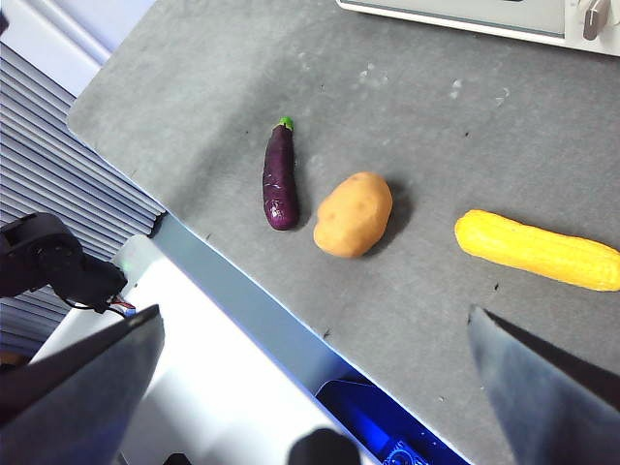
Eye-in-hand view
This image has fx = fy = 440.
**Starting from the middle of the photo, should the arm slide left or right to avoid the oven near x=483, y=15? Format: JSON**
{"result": "left"}

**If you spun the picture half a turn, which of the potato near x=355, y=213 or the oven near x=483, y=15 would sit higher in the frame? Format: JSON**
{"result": "the potato"}

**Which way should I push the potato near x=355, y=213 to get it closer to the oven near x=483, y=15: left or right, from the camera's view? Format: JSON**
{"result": "right"}

